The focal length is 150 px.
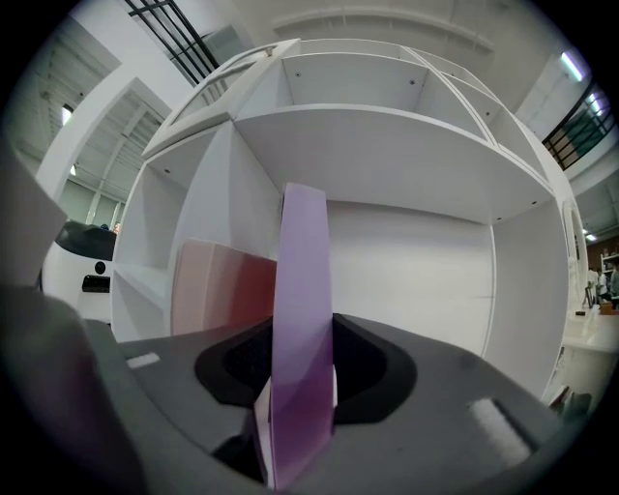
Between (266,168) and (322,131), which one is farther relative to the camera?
(266,168)

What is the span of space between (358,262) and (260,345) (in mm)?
336

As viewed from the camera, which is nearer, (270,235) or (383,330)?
(383,330)

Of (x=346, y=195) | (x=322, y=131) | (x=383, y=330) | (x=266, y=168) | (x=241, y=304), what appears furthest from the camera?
(x=346, y=195)

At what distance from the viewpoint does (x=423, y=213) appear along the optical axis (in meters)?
0.351

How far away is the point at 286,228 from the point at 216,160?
0.487 feet

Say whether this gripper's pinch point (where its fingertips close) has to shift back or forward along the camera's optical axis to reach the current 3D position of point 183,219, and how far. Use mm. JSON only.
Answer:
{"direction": "forward", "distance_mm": 21}

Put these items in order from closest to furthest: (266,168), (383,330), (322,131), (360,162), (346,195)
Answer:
(383,330) < (322,131) < (360,162) < (266,168) < (346,195)

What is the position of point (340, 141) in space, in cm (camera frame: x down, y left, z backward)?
(-15.1, -4.8, -18.7)

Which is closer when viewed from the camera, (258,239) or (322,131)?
(322,131)

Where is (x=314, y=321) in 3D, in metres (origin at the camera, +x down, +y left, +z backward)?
(0.050, -0.004, -0.088)

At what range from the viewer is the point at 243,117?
0.518 ft

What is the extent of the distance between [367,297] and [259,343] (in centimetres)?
33.7

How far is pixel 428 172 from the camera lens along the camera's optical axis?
0.200 meters

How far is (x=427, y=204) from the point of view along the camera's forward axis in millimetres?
301

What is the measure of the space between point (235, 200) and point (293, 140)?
128 mm

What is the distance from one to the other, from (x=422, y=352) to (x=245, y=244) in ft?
0.849

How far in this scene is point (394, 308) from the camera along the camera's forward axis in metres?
0.323

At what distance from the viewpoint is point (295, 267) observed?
98 millimetres

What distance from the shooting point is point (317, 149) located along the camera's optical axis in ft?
0.685

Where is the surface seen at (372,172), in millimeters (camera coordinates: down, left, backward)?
(-133, -119, -242)

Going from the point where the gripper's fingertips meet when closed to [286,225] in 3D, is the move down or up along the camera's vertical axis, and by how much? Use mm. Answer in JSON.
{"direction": "up", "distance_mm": 67}

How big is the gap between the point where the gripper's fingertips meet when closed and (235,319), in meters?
0.085

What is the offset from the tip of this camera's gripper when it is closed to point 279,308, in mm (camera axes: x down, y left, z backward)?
(-13, 11, 22)

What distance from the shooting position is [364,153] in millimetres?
200

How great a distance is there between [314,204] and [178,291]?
0.482 ft

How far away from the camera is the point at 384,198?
12.65 inches
